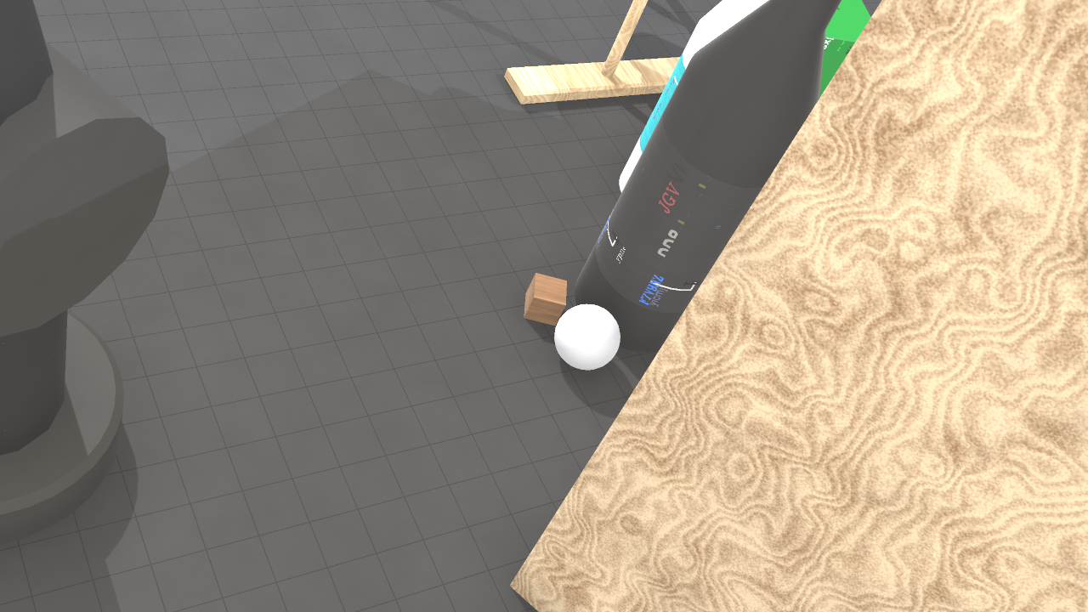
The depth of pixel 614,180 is 0.856 m.
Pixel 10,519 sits 0.538 m from the camera.
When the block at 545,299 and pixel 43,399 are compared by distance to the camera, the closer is pixel 43,399.
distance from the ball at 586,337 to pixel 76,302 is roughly 0.313 m
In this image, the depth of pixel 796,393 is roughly 0.445 m.
